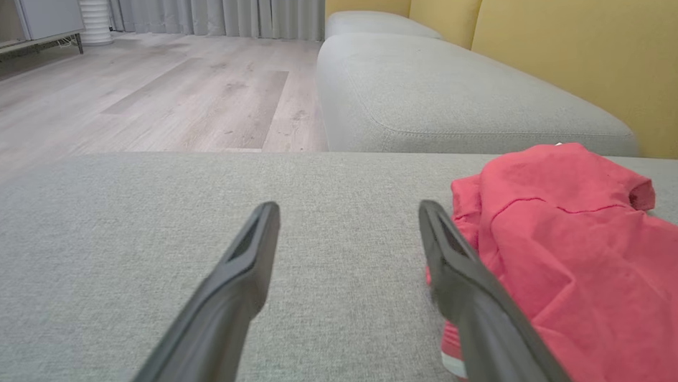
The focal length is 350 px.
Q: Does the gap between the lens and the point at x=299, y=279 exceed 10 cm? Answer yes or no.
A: yes
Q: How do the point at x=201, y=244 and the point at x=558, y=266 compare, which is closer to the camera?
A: The point at x=558, y=266 is nearer.
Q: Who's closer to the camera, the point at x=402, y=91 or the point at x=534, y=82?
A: The closer one is the point at x=402, y=91.
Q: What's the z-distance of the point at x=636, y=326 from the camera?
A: Looks like 16.5 cm.
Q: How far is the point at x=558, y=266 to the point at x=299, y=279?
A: Straight line: 14.0 cm.
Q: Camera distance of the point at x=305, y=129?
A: Maybe 140.9 cm.
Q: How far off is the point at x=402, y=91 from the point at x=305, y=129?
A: Best guess: 75.9 cm.
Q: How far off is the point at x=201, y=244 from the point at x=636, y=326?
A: Roughly 25.4 cm.
